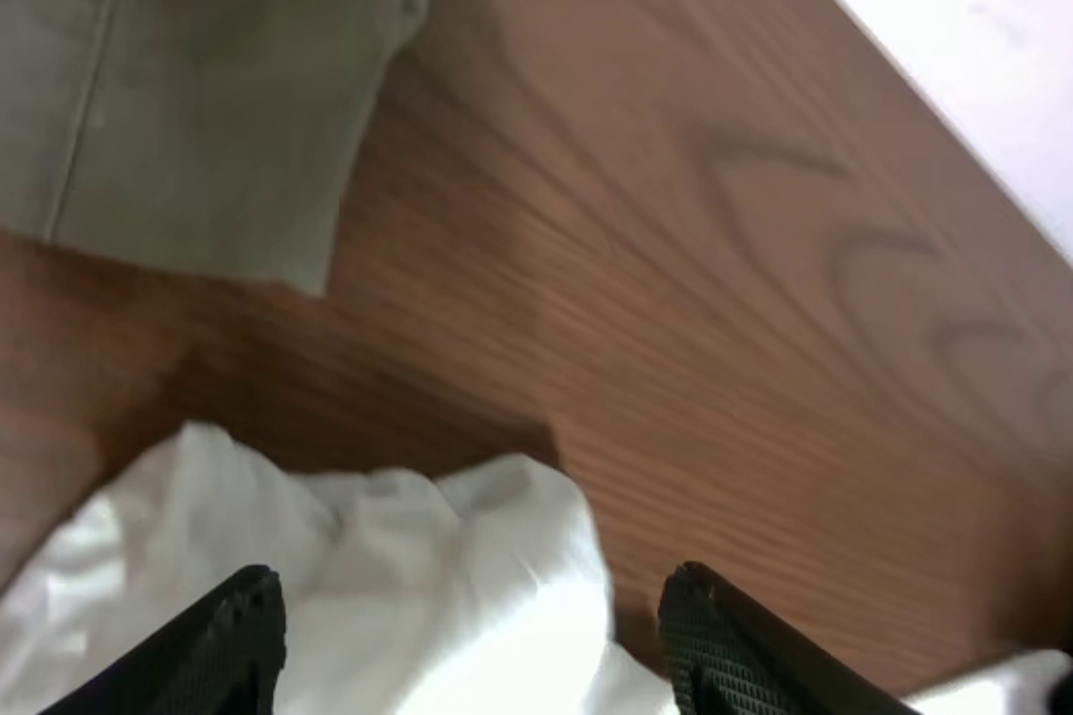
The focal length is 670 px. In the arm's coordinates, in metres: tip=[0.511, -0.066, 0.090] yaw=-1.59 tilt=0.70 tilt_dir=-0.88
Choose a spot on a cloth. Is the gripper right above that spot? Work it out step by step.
Cloth: pixel (134, 122)
Where the gripper would land: (288, 489)
Error right in the image ≈ -0.037 m
Error up in the image ≈ 0.079 m
Image right, in the arm's axes = (cos(yaw), sin(yaw)) = (cos(-1.59), sin(-1.59)) = (-0.019, -1.000)
Image up, in the arm's axes = (-sin(yaw), cos(yaw)) = (1.000, -0.019)
Move = error right * image right + error up * image up = -0.037 * (-0.019, -1.000) + 0.079 * (1.000, -0.019) = (0.080, 0.035) m
New position = tip + move = (0.511, -0.066) + (0.080, 0.035) = (0.591, -0.031) m
Length of the move = sqrt(0.080^2 + 0.035^2) = 0.087 m
Lined up (within 0.02 m)? 0.087 >= 0.02, so no
